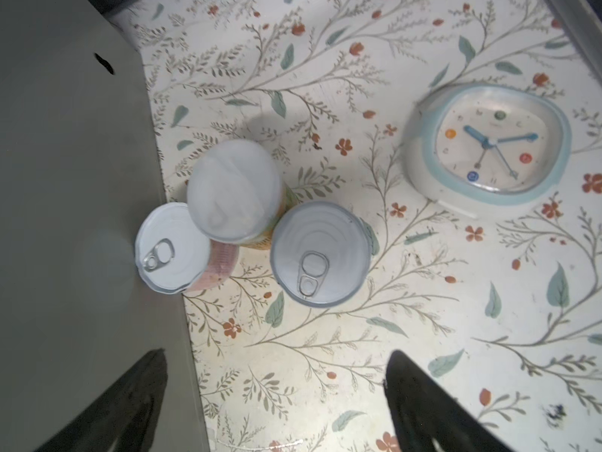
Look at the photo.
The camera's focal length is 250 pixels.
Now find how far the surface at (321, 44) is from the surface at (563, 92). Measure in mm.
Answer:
224 mm.
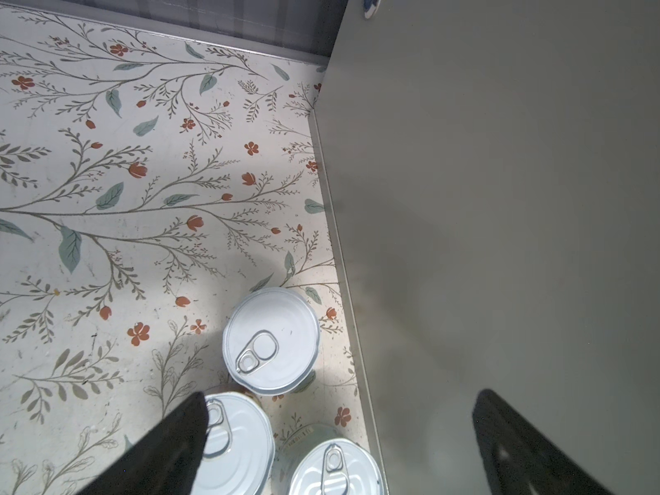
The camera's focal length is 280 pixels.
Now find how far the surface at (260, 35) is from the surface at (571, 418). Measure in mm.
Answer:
510 mm.
